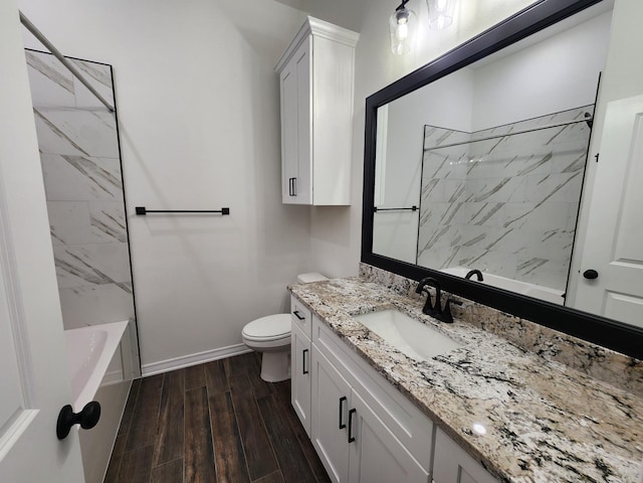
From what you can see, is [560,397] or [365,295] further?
[365,295]

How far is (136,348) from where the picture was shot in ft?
6.72

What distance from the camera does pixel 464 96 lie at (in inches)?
49.1

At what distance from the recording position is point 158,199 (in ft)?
6.61

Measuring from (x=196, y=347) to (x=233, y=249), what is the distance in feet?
2.86

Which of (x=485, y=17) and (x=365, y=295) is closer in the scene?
(x=485, y=17)

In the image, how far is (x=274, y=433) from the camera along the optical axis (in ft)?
5.24

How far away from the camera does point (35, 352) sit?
0.49m

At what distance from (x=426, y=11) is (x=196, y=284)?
2.27 meters

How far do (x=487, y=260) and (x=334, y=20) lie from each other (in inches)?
75.6

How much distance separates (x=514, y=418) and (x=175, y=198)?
2232mm

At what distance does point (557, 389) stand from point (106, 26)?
288 cm

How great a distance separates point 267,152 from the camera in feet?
7.59

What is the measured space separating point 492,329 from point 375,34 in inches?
65.6

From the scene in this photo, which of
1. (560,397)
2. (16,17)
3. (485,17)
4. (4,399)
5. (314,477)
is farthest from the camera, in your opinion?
(314,477)

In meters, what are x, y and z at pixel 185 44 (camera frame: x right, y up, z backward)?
(-0.98, 1.41, -1.96)

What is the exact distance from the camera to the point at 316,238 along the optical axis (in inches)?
97.4

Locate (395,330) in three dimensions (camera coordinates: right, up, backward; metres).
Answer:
(0.36, -0.43, -1.33)

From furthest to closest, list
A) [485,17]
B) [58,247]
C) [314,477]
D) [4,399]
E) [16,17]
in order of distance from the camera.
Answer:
1. [58,247]
2. [314,477]
3. [485,17]
4. [16,17]
5. [4,399]

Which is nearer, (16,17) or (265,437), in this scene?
(16,17)

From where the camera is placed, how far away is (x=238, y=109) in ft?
7.12

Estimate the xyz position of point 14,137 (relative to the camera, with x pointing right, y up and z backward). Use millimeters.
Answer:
(-529, 179, -471)

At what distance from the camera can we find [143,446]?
150cm
